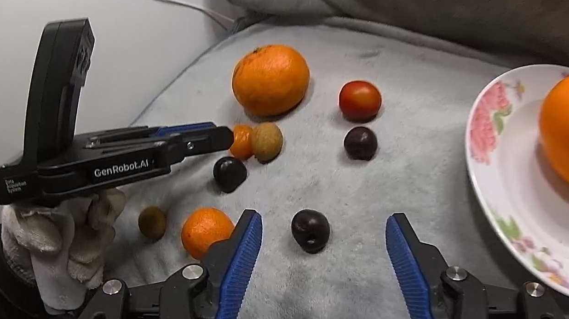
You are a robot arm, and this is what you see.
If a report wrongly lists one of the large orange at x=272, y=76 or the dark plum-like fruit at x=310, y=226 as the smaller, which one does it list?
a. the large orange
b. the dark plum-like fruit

a

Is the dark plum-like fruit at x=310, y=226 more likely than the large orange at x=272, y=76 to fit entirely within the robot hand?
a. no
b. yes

b

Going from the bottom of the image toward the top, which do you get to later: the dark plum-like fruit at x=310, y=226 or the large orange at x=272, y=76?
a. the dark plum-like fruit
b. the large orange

b

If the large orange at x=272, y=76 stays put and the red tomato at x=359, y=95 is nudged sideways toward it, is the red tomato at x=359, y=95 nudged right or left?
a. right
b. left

b

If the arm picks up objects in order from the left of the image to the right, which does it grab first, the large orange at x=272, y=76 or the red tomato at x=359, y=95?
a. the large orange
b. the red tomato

a

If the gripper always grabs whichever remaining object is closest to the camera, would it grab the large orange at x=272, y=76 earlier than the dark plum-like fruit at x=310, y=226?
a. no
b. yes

a

